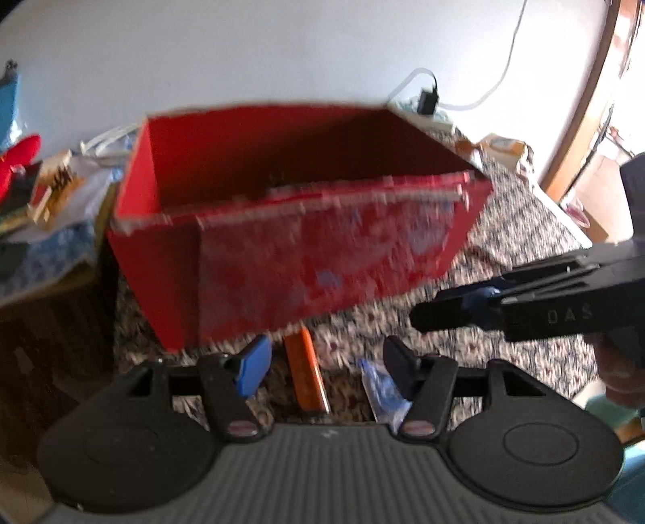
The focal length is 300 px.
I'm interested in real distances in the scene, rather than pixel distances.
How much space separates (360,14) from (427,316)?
747mm

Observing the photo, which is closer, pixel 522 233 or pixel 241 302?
pixel 241 302

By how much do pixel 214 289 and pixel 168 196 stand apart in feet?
0.66

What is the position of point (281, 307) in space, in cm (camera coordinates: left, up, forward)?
(3.9, -3.0, 22.8)

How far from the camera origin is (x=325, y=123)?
0.33m

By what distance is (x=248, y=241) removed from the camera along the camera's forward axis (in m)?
0.16

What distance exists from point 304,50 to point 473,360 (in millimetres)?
715

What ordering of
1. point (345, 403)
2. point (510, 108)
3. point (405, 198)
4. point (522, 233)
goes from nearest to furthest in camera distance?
1. point (405, 198)
2. point (345, 403)
3. point (522, 233)
4. point (510, 108)

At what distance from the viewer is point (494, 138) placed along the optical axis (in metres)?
0.83

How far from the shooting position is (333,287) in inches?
9.38

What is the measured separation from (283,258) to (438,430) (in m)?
0.15

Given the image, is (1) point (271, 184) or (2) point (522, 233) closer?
(1) point (271, 184)

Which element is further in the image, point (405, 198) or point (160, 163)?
point (160, 163)

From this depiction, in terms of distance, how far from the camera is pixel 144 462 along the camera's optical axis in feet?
0.13

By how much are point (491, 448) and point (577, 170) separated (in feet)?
6.71

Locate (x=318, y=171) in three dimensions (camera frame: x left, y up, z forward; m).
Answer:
(0.018, 0.126, 0.379)

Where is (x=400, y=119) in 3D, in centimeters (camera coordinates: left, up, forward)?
(-8.2, 17.9, 32.5)

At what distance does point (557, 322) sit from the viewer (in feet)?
0.28

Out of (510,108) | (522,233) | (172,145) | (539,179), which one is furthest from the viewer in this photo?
(539,179)

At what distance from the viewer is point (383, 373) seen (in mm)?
228

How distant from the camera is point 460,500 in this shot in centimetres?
3.7

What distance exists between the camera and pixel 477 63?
723 mm

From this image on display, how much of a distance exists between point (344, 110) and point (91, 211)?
0.36 meters
